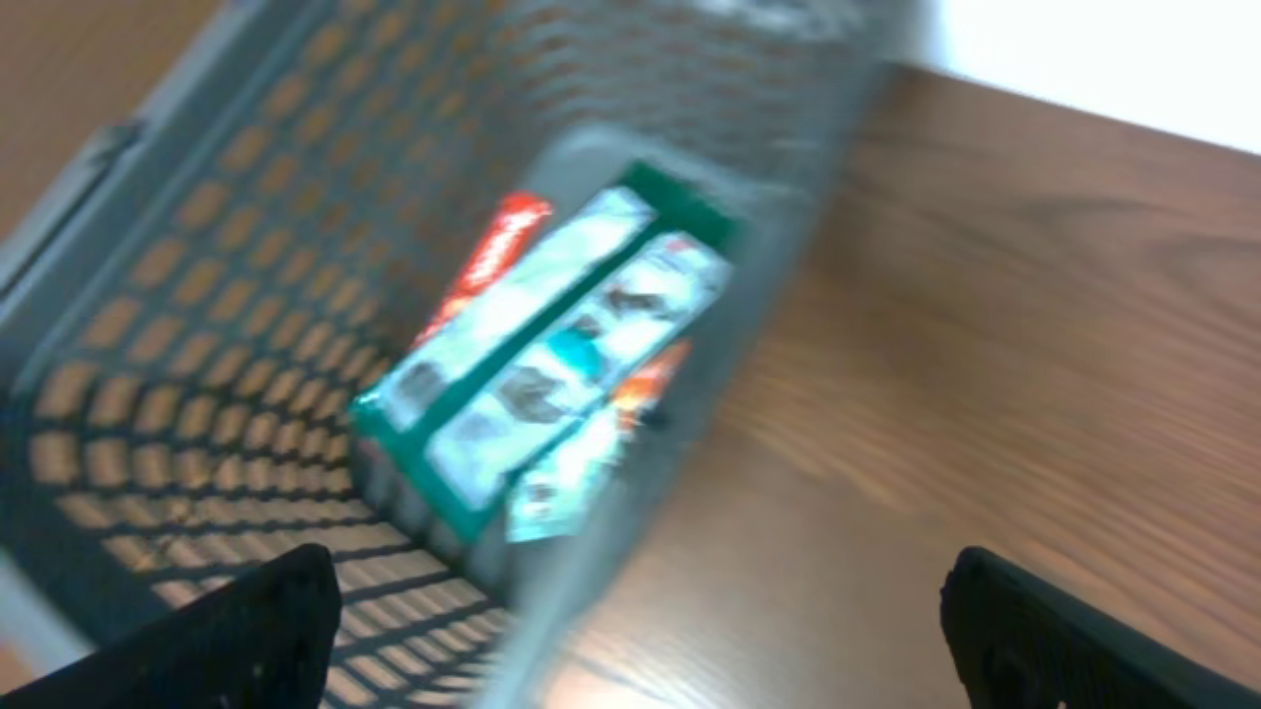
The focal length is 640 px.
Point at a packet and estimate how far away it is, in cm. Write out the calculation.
Location: (501, 385)
Opposite edges: (408, 476), (690, 193)
Size in pixels = √((690 - 408)² + (476 - 193)²) = 400 px
Actual size ≈ 29.3 cm
Depth = focal length · actual size / size in pixels = 640 · 29.3 / 400 = 46.9 cm
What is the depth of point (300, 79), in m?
0.34
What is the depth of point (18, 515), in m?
0.27
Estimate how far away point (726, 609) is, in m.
0.44
